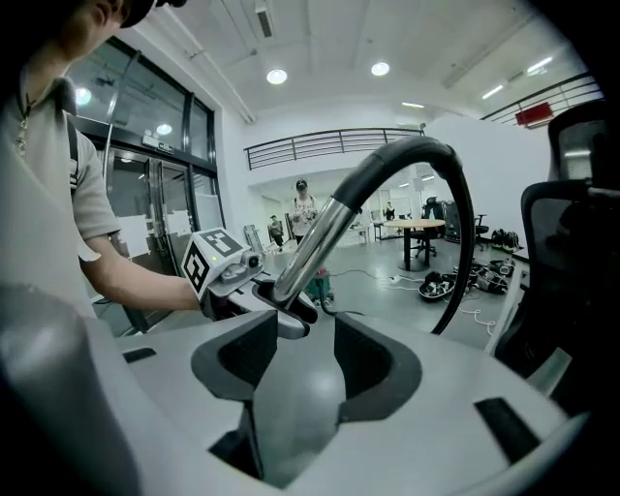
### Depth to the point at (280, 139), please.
The camera is 4110 millimeters from the point at (280, 139).

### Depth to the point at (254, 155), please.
The camera is 4325 millimeters from the point at (254, 155).

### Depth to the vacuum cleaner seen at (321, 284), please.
The camera is 1683 millimeters from the vacuum cleaner seen at (321, 284).

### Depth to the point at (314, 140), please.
The camera is 4095 millimeters from the point at (314, 140).

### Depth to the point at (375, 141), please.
The camera is 3955 millimeters from the point at (375, 141).

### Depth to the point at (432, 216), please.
The camera is 1909 millimeters from the point at (432, 216).

